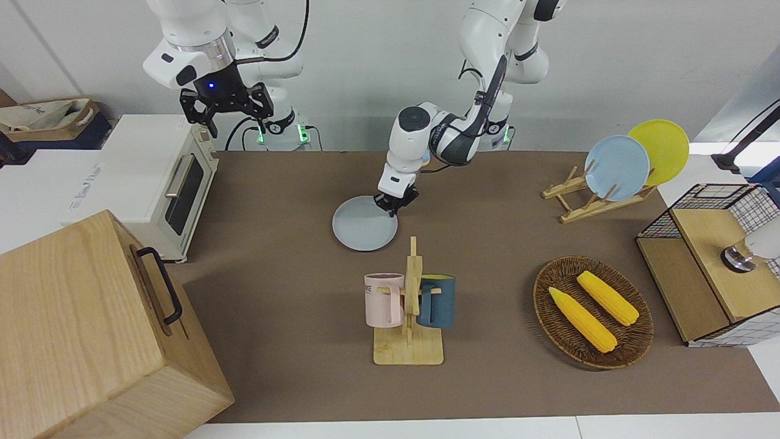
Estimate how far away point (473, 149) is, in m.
0.854
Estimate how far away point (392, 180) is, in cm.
88.4
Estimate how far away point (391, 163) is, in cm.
88.0
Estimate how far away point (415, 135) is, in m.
0.793
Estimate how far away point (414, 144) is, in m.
0.809
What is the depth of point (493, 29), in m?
0.788
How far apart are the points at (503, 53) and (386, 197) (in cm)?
43.6
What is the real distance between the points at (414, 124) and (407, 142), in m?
0.041
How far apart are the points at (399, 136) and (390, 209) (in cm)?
28.5
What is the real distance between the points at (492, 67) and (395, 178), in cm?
32.1
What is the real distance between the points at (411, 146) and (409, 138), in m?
0.022
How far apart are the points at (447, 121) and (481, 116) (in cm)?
7.5
